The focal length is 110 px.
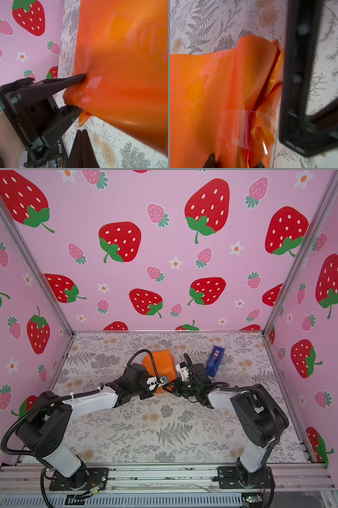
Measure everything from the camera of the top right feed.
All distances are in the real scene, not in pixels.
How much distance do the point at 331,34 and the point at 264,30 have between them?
84 millimetres

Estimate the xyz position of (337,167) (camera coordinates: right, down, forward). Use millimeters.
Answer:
(81, 77, 122)

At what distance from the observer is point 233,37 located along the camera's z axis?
8.31 inches

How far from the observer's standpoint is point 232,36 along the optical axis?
21.2 cm

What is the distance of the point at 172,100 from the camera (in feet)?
0.396

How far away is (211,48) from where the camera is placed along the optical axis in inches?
8.85

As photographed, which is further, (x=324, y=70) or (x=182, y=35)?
(x=182, y=35)

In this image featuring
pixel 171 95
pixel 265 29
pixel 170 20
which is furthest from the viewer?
pixel 170 20

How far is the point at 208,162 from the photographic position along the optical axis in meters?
0.074

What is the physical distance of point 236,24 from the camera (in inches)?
8.49

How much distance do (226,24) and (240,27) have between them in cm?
3.4

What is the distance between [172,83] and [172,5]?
348mm

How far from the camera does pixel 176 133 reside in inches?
4.19

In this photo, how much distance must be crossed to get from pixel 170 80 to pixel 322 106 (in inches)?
7.04

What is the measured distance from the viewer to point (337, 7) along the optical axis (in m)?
0.160

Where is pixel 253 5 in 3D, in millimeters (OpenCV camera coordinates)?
(-4, -127, 211)

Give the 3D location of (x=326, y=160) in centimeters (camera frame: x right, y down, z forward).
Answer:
(7.3, 7.3, 12.6)

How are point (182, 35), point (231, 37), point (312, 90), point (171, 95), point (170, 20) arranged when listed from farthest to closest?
point (170, 20), point (182, 35), point (231, 37), point (312, 90), point (171, 95)

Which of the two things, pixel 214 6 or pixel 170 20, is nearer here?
pixel 214 6

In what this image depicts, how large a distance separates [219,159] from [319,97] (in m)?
0.124

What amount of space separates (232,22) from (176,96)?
16.6 centimetres

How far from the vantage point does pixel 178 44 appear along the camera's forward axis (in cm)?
27.6

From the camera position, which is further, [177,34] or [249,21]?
[177,34]
